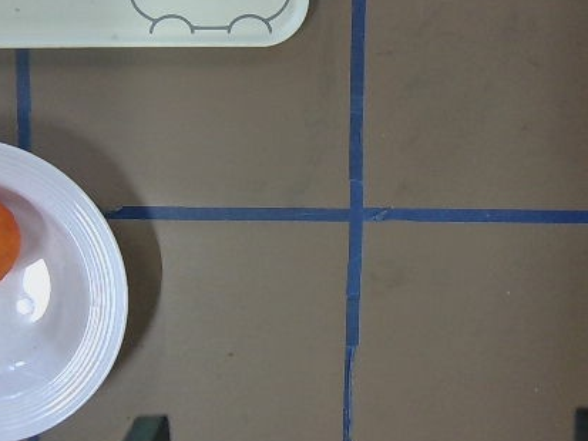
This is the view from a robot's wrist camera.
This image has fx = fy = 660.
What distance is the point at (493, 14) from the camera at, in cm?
I'd say 46.9 centimeters.
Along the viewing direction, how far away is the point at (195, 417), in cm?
Roughly 52.7 centimeters.
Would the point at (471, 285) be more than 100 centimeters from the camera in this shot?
nope
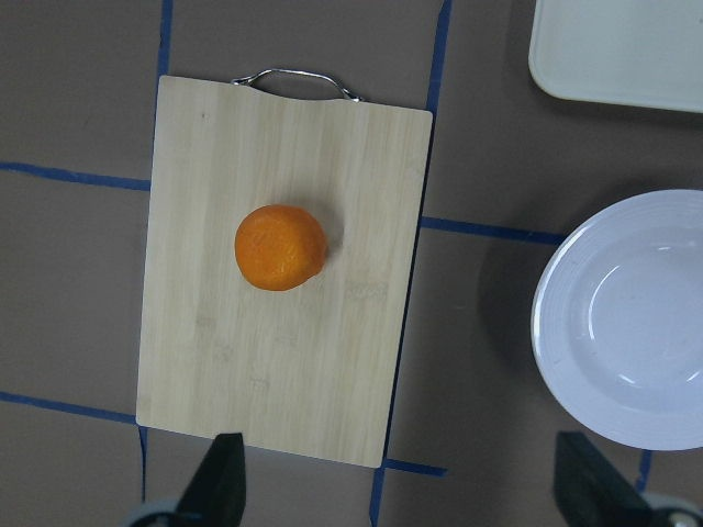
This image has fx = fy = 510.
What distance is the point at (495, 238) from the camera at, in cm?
I'd say 41.4 centimeters.
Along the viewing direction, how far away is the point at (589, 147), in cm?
Roughly 39.5 centimeters.
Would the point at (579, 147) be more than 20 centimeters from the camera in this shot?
yep
